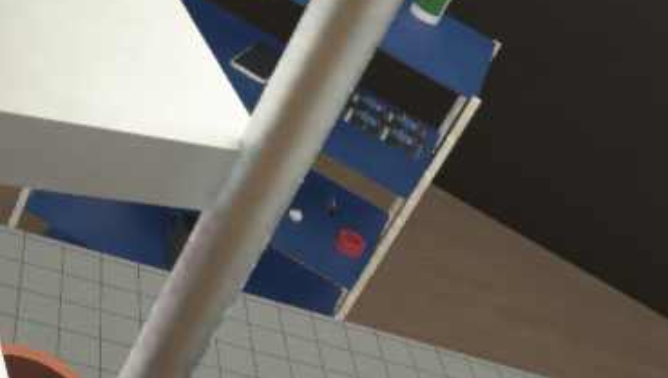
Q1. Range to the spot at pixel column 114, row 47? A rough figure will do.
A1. 10 inches.

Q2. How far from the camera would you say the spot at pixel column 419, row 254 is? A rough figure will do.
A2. 116 inches.

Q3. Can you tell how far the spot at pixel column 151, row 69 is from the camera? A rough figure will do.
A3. 10 inches.

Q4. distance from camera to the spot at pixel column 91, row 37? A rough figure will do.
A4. 10 inches.

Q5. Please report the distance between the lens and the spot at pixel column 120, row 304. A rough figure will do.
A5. 28 inches.

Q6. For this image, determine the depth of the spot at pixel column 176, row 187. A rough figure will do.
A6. 10 inches.

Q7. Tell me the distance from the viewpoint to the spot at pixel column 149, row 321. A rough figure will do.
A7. 11 inches.

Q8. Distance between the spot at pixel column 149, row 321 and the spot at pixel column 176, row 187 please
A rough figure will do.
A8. 2 inches.

